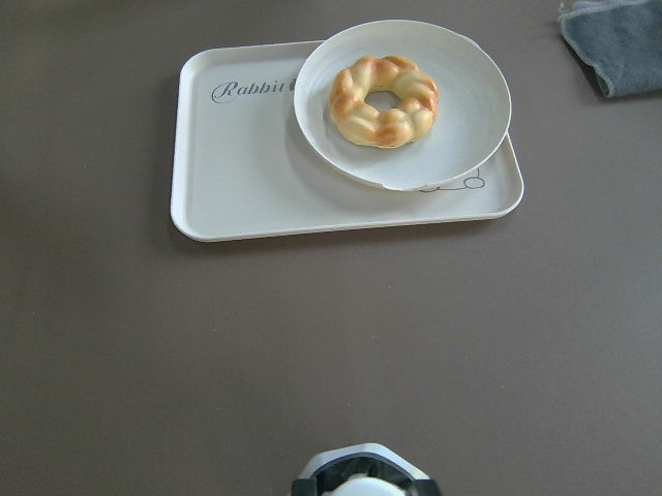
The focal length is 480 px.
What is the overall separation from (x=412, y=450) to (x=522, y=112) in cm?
34.4

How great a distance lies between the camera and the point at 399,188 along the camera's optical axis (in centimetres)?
43.9

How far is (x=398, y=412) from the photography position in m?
0.372

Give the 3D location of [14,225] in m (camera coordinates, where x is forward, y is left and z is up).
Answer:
(0.437, 0.288, 0.023)

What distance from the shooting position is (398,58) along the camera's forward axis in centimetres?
47.6

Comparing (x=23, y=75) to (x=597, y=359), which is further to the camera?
(x=23, y=75)

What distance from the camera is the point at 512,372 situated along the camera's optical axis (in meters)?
0.385

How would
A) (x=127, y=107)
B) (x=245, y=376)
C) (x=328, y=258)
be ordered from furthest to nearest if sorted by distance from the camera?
(x=127, y=107) → (x=328, y=258) → (x=245, y=376)

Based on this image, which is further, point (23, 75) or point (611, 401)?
point (23, 75)

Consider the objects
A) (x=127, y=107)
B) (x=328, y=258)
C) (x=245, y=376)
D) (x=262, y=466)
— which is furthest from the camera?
(x=127, y=107)

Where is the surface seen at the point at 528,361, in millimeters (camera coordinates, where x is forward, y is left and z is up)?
(388, -158, -89)

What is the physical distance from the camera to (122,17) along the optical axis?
54.3 cm

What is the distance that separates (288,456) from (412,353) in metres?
0.124

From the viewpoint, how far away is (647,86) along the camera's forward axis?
49.0 centimetres

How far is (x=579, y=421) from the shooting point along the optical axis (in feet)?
1.213

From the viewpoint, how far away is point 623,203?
445 mm

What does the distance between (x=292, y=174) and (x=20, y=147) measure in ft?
0.890

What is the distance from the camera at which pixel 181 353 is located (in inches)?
15.31

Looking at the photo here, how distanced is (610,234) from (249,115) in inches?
14.10

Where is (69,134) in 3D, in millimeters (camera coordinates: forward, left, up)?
(477, 260, 115)

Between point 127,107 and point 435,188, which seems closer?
point 435,188

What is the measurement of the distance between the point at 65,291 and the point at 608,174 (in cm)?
50.5

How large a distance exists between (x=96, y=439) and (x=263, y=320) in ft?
0.502
